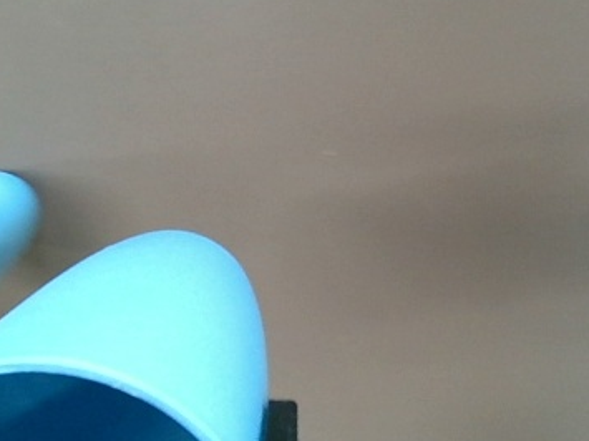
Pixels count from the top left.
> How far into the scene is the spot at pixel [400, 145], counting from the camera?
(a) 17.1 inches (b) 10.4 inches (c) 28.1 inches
a
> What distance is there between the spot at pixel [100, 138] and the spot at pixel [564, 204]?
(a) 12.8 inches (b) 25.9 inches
a
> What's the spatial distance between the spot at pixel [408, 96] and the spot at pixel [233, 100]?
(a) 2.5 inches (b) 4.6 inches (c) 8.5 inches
b
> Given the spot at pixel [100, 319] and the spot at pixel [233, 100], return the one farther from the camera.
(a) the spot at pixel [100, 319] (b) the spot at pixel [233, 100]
b
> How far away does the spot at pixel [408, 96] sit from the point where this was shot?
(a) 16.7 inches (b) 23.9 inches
a
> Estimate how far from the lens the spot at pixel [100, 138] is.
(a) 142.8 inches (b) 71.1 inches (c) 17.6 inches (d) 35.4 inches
c
